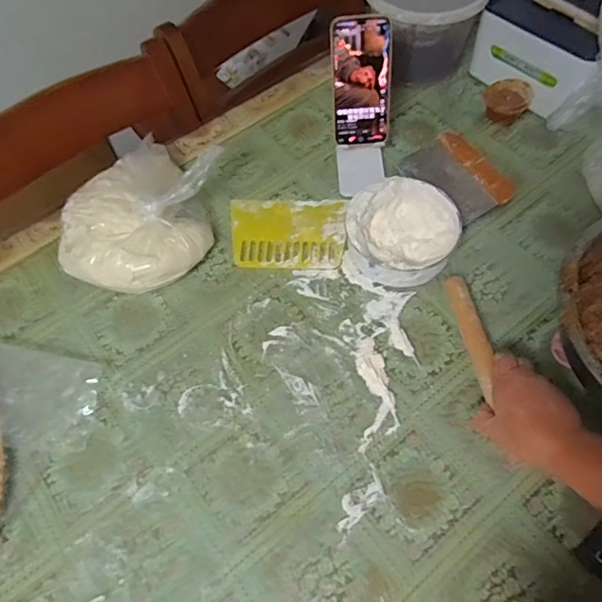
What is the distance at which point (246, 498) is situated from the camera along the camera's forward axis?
0.55 m

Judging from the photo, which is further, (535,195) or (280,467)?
(535,195)

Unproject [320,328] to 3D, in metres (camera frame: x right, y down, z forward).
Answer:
(0.024, 0.033, 0.638)

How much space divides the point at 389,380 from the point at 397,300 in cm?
10.5

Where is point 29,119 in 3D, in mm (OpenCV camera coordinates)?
(-426, -284, 808)

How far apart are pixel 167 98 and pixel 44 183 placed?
758 mm

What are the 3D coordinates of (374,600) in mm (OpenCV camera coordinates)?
(71, 289, 497)

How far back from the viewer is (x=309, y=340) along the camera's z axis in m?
0.63

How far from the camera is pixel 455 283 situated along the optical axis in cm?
61.6

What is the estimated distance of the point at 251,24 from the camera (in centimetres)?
92.1

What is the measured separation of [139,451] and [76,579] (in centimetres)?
13.3

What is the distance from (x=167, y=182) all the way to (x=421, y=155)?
0.37 m

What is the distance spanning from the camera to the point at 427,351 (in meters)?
0.62

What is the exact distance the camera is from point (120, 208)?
0.66 metres

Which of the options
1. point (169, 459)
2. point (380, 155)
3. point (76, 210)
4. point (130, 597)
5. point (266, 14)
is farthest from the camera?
point (266, 14)

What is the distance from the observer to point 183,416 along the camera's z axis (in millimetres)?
594

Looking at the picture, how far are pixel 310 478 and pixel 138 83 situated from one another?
0.67 m

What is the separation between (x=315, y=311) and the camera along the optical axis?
651 mm

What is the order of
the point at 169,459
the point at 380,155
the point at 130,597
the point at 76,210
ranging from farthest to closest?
the point at 380,155
the point at 76,210
the point at 169,459
the point at 130,597

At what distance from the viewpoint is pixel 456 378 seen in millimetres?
605

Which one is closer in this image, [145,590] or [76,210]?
[145,590]

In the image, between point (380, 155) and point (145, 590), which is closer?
point (145, 590)

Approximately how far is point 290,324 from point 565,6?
596mm
